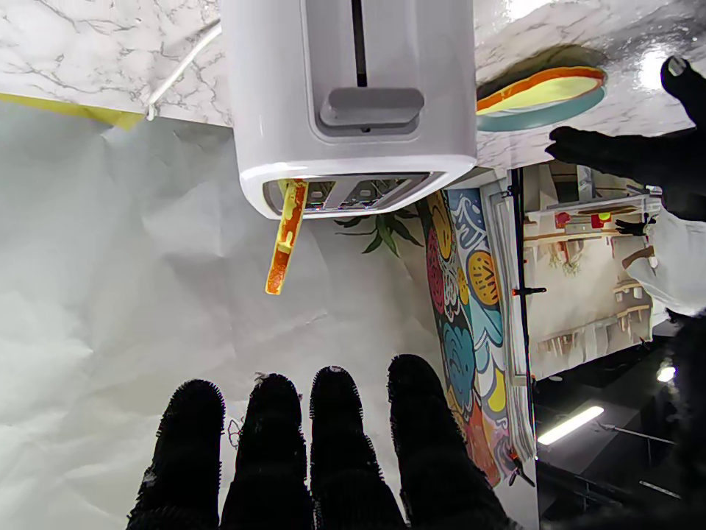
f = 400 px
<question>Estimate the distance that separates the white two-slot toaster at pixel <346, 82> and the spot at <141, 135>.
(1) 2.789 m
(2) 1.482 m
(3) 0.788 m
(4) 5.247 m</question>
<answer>3</answer>
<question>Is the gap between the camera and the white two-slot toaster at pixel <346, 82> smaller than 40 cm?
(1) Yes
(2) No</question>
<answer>1</answer>
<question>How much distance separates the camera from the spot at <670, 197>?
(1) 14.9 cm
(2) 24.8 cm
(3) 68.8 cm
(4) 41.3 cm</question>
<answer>4</answer>
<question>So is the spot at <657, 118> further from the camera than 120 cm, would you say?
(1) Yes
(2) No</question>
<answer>2</answer>
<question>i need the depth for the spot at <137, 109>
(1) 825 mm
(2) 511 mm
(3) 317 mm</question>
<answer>2</answer>
